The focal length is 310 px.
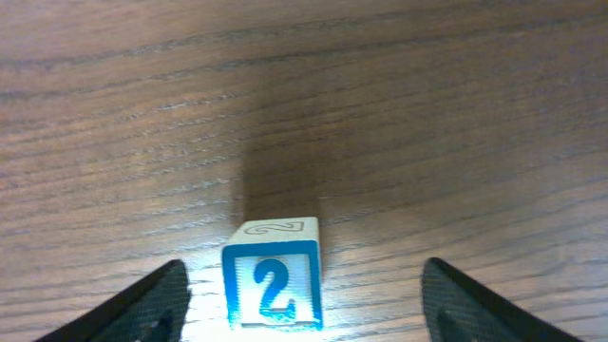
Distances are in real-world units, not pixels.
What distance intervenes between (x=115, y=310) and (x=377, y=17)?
0.12 meters

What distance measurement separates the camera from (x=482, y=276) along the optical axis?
0.12 meters

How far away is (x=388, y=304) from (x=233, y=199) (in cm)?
7.5

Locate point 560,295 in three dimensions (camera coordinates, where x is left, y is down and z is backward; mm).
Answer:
(-102, 49, -120)

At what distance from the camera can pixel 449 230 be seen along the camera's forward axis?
4.72 inches

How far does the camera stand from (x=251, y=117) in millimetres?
120

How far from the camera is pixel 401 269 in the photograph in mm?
122

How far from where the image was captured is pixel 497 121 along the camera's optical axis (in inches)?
4.58

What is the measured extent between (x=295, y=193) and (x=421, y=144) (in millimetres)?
52

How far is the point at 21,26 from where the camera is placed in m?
0.12

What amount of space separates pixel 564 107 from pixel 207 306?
0.16 meters

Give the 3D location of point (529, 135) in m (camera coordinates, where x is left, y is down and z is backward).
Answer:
(-0.087, -0.013, -0.116)

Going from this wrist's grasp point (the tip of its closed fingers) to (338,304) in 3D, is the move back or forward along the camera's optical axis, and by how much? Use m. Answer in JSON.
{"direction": "forward", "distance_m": 0.029}

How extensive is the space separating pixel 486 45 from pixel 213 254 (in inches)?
5.25

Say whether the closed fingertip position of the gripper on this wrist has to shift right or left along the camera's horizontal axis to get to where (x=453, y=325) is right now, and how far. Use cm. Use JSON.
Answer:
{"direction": "right", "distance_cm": 3.6}

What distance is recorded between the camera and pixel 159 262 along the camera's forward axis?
12.6 cm

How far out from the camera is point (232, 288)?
0.308 ft

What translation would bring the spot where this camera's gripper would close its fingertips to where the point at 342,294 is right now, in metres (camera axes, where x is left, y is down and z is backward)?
(-0.017, 0.015, -0.029)

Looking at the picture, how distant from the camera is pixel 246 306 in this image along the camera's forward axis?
94 millimetres

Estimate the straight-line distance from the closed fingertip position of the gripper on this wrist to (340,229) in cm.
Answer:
3.3

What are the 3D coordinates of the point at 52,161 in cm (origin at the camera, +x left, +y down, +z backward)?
(10.2, -0.4, -12.5)

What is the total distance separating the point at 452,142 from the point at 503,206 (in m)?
0.03
